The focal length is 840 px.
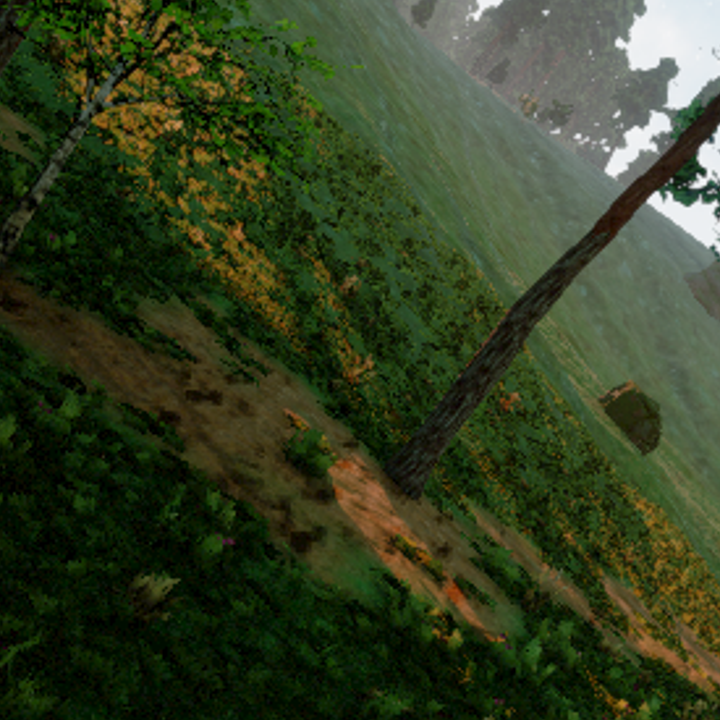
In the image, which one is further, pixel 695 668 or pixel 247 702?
pixel 695 668

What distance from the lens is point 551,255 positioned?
75.8 m

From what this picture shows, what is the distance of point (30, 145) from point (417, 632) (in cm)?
1241

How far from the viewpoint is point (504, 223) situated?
71152 millimetres

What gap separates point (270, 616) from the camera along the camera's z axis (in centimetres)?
701

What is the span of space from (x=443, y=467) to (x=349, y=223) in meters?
12.2

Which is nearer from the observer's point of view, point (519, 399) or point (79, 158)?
point (79, 158)

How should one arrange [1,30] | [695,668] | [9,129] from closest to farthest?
[1,30]
[9,129]
[695,668]

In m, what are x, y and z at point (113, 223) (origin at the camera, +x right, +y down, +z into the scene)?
(-4.58, -2.56, 16.14)

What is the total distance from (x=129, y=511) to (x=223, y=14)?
16.3 ft

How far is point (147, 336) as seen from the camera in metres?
11.8

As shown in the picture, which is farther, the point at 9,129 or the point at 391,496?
the point at 9,129

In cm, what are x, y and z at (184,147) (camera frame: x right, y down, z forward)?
(-477, -586, 2357)

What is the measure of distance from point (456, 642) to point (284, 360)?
9.36 metres

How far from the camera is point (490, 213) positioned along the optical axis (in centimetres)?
6931

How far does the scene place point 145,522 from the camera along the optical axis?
7.04 m

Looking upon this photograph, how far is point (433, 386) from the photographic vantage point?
83.6 ft

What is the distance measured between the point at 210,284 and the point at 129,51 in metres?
9.06

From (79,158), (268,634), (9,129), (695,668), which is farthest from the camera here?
(695,668)

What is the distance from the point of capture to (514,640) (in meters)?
10.6

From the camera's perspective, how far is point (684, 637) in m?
25.0

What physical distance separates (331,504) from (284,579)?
313cm

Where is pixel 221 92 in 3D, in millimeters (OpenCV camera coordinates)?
(-4788, -9411, 29979)
